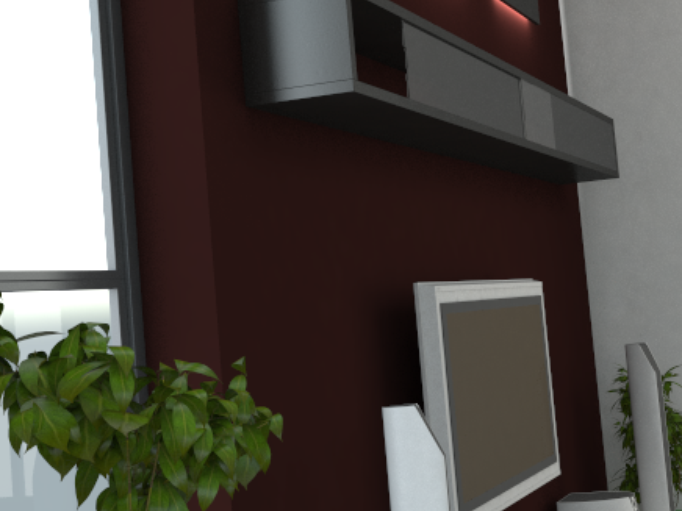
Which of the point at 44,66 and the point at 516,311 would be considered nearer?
the point at 44,66

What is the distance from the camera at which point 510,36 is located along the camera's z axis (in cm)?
633

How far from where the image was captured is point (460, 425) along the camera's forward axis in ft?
14.5

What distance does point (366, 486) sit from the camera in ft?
13.7

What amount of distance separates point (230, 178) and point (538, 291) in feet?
7.61

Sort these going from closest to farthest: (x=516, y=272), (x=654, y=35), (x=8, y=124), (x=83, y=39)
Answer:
(x=8, y=124) → (x=83, y=39) → (x=516, y=272) → (x=654, y=35)

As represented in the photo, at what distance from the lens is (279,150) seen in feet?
12.5

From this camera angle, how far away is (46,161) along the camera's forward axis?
10.4 ft

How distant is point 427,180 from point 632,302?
2.61 metres

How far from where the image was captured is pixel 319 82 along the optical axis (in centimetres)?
358

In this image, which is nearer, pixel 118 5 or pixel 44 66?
pixel 44 66

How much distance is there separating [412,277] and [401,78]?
70 cm

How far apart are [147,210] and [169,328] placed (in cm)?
30

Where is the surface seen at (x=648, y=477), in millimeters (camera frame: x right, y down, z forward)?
(1405, 1017, 6305)

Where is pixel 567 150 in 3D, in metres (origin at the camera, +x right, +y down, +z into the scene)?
(0.96, -0.44, 5.81)

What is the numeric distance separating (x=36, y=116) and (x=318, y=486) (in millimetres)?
1322

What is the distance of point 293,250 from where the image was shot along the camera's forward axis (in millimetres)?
3848

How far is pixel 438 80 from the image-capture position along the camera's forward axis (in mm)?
4252

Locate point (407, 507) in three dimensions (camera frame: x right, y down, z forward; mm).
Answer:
(174, 648, 3616)

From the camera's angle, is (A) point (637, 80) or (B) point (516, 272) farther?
(A) point (637, 80)

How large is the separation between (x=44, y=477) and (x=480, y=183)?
9.60 feet

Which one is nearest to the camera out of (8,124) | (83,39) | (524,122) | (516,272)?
(8,124)

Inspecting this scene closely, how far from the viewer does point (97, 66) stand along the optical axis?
342cm
